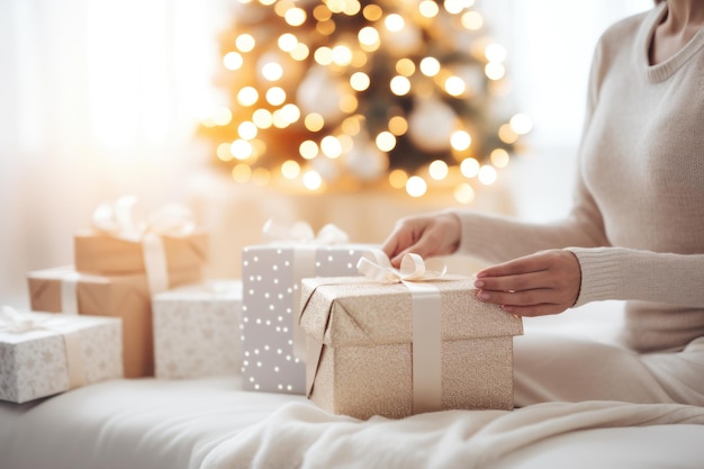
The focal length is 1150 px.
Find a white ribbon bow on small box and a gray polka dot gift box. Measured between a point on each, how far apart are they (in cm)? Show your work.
White ribbon bow on small box: at (145, 232), depth ≈ 159.2 cm
Gray polka dot gift box: at (283, 300), depth ≈ 137.8 cm
Difference in the image plane ≈ 22.0 cm
Depth difference = 159.2 - 137.8 = 21.4 cm
Total distance = sqrt(difference in the image plane^2 + depth difference^2) = sqrt(22.0^2 + 21.4^2) = 30.7 cm
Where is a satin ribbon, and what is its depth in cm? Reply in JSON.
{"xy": [421, 319], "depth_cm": 114.5}
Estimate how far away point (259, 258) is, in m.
1.388
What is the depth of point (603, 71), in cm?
143.6
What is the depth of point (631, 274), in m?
1.206
